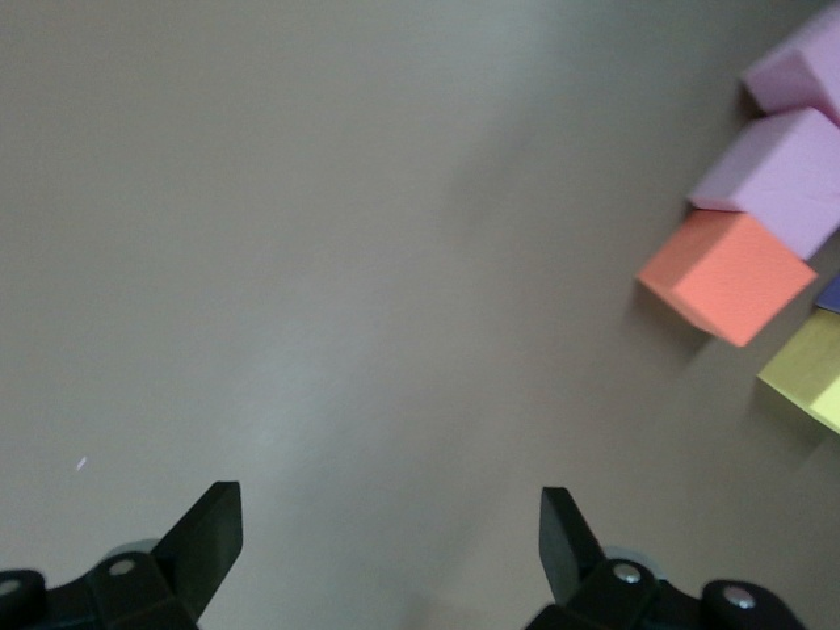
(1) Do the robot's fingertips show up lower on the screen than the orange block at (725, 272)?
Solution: Yes.
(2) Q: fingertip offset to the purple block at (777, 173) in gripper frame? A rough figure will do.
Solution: Shift 8in right, 5in up and 5in forward.
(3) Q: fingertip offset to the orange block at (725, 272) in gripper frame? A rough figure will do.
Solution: Shift 7in right, 3in up and 6in forward.
